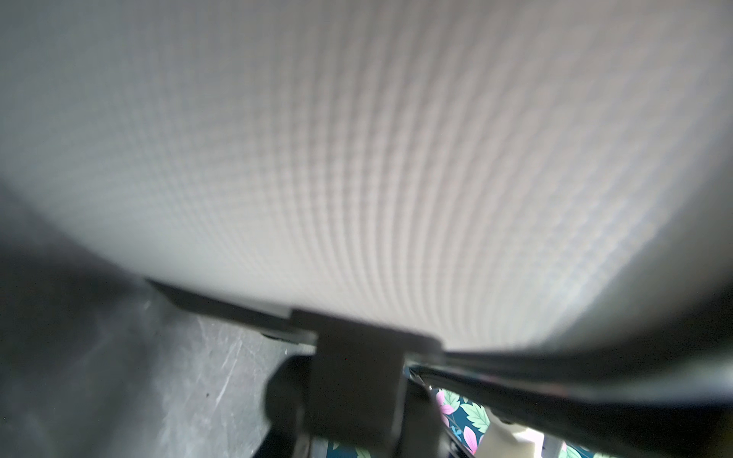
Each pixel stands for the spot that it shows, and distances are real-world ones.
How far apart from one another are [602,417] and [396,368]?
48mm

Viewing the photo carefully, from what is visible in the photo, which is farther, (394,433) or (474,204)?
(394,433)

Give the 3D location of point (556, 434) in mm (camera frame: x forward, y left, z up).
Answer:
(72, -58, -54)

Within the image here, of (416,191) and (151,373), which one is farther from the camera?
(151,373)

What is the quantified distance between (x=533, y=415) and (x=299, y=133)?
0.099 metres

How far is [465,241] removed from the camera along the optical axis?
0.041 metres

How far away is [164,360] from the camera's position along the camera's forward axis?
0.253 feet

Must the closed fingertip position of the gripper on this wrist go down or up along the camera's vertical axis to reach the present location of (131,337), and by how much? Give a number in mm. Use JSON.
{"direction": "up", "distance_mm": 25}

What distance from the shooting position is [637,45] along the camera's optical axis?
0.028 metres

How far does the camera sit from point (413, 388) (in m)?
0.077

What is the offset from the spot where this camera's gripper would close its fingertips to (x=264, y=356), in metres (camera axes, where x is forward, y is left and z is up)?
(0.050, 0.049, -0.015)

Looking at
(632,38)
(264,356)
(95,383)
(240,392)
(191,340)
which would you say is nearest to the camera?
(632,38)

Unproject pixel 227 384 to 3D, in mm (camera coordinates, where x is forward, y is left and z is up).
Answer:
(111, 55, -63)

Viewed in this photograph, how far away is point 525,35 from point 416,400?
0.259 feet

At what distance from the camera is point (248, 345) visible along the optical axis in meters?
0.126

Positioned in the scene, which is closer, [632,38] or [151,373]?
[632,38]

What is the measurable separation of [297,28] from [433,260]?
0.121ft

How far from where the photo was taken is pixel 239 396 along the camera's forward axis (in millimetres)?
122

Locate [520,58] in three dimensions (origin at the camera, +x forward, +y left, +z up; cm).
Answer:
(3.0, -2.0, 1.9)

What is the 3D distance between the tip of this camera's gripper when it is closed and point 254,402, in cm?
7.8

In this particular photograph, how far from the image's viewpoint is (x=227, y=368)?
11.0cm

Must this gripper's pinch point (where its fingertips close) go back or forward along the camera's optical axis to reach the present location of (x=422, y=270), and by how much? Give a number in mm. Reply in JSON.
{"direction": "back", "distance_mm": 49}

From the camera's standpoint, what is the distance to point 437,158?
3.6cm

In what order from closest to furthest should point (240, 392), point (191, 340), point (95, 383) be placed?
point (95, 383) < point (191, 340) < point (240, 392)

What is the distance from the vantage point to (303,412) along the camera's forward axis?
6.5 centimetres
